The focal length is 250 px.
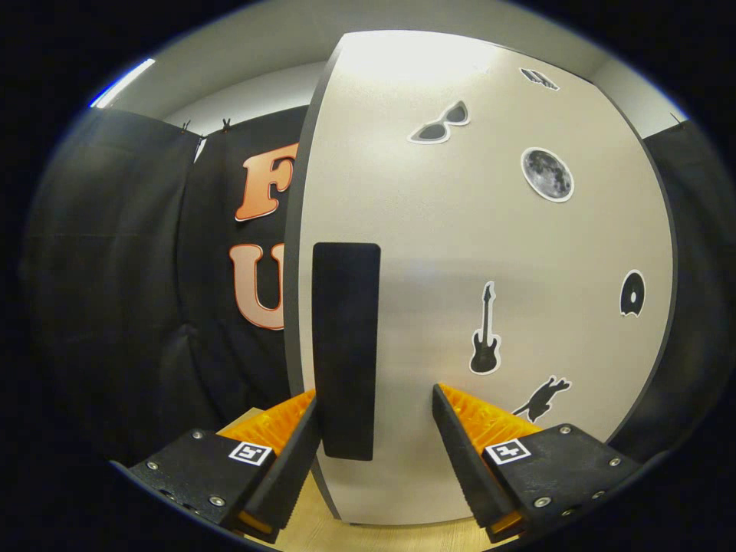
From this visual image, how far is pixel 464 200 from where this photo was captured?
0.464 feet

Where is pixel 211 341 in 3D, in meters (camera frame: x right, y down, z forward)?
(-0.470, 0.216, 0.619)

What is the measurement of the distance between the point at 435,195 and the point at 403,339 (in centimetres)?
10.2

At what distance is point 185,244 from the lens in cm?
62.3

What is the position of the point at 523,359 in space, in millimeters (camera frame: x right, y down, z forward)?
(102, 63, 134)

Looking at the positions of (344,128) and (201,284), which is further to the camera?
(201,284)

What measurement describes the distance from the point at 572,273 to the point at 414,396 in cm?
14.5

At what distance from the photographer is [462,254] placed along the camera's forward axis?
14.1cm

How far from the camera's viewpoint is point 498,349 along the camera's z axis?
0.449 ft

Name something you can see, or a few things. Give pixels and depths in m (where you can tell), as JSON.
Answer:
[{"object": "black handle", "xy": [346, 348]}, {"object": "shoe cabinet door", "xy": [496, 253], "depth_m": 0.138}]

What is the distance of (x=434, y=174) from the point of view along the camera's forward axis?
0.472 feet

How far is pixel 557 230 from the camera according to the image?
13.4 cm

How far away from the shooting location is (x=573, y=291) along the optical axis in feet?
0.431

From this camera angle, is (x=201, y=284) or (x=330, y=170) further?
(x=201, y=284)

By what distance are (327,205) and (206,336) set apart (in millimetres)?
703

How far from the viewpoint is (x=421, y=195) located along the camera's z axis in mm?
144

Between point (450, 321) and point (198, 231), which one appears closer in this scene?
point (450, 321)

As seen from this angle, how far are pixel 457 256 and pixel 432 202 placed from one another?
0.134 feet
